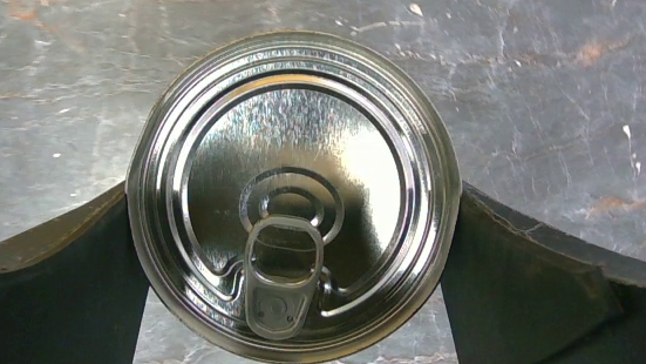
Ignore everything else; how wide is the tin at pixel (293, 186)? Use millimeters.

80 mm.

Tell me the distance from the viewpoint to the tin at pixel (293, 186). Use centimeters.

11.2 cm.

